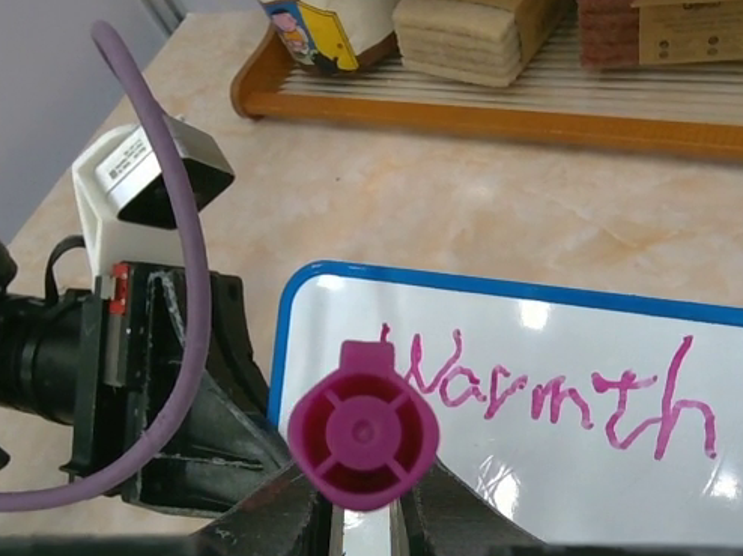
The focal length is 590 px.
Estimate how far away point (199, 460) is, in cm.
23.9
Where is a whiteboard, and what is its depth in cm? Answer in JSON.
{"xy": [608, 417], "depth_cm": 19.4}
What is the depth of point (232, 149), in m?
0.542
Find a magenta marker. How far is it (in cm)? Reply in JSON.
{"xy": [364, 435], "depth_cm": 7.0}
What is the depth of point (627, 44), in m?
0.394
